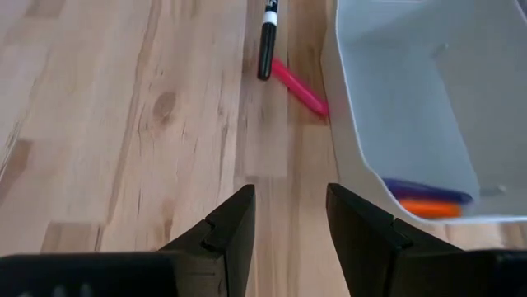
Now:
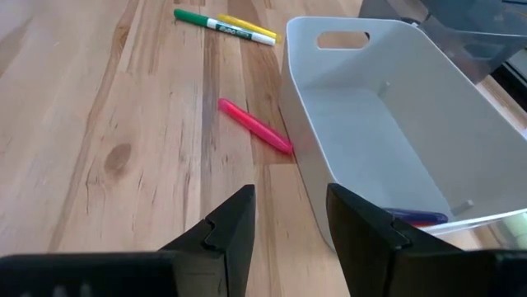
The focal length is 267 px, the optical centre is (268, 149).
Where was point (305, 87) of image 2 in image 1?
[349, 44]
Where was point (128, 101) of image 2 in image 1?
[172, 47]
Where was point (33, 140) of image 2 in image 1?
[92, 83]
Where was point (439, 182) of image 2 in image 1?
[474, 161]
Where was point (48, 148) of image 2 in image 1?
[105, 91]
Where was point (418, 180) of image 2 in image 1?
[452, 156]
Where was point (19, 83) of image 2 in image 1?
[74, 22]
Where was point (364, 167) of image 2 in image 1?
[398, 136]
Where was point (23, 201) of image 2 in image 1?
[90, 139]
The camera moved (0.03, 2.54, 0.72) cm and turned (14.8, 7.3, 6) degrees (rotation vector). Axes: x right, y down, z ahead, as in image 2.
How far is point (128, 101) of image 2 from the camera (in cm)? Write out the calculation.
Same point in image 1: (172, 47)
Lens distortion: small
Corrected for the turn = (172, 47) rotated by (-14.8, -7.3, -6) degrees = (132, 129)
Disparity in y = 129 - 101 = 28 px
Pixels from centre = 129 - 149 = -20 px
Depth = (focal length × move down - pixels from centre × move ahead) / disparity = (267 × 2.54 - (-20) × 0.72) / 28 = (678.18 - (-14.4)) / 28 = 692.58 / 28 = 24.7 cm
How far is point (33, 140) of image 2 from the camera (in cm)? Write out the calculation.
Same point in image 1: (92, 83)
Lens distortion: small
Corrected for the turn = (92, 83) rotated by (-14.8, -7.3, -6) degrees = (40, 172)
Disparity in y = 172 - 140 = 32 px
Pixels from centre = 172 - 149 = 23 px
Depth = (focal length × move down - pixels from centre × move ahead) / disparity = (267 × 2.54 - 23 × 0.72) / 32 = (678.18 - 16.56) / 32 = 661.62 / 32 = 20.7 cm
